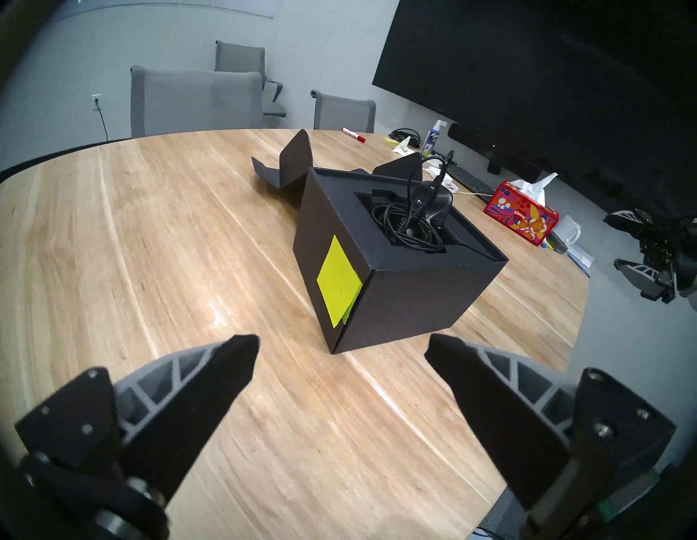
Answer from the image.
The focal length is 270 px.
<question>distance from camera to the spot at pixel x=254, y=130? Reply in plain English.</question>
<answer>The range from the camera to the spot at pixel x=254, y=130 is 87.5 cm.</answer>
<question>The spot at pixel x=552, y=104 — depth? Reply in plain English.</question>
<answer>The spot at pixel x=552, y=104 sits 87.5 cm from the camera.</answer>
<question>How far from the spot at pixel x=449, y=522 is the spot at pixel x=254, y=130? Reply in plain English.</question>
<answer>The spot at pixel x=254, y=130 and the spot at pixel x=449, y=522 are 107.6 cm apart.</answer>
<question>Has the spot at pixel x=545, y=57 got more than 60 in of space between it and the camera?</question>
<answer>No.</answer>
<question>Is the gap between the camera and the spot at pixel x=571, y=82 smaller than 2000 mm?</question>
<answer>Yes.</answer>
